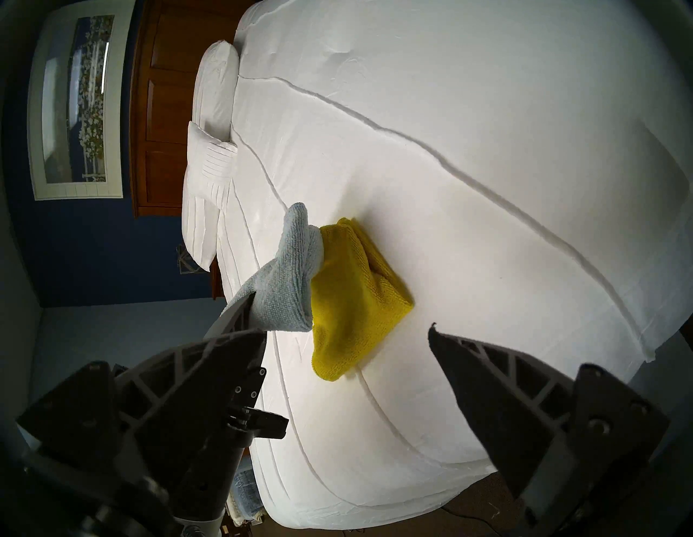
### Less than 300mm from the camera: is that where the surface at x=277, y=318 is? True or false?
True

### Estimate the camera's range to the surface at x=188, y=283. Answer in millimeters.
Approximately 2606mm

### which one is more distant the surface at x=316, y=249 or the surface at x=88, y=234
The surface at x=88, y=234

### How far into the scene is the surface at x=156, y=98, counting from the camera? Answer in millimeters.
Approximately 1472mm

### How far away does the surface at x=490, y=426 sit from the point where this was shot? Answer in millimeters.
Approximately 69mm

